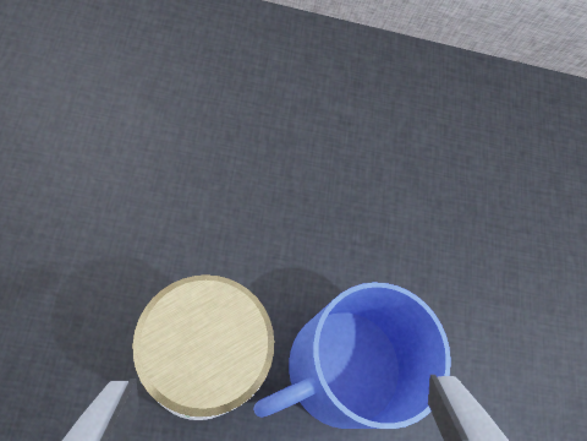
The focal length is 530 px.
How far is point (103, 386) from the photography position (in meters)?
0.364

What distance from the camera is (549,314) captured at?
44.4 centimetres

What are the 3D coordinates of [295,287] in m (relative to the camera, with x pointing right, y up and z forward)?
(0.001, -0.052, 0.413)

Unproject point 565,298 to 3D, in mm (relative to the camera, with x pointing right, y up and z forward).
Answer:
(230, -66, 452)

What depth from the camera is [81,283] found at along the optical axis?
15.17 inches

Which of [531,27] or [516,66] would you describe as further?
[531,27]

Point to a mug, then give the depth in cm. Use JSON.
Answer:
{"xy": [366, 360], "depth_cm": 39.9}

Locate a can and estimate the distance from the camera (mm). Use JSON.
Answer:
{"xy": [203, 347], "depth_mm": 278}

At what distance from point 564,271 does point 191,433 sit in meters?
0.334

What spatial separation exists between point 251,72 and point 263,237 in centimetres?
15.5

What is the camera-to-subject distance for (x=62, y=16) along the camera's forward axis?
0.462 metres

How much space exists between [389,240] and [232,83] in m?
0.192

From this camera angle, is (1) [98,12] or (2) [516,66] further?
(2) [516,66]

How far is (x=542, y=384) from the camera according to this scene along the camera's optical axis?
421 millimetres

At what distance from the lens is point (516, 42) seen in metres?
0.753

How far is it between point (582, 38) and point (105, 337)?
716 millimetres

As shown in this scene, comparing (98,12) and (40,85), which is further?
(98,12)

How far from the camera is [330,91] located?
48.5 centimetres

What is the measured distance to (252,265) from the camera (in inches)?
16.27
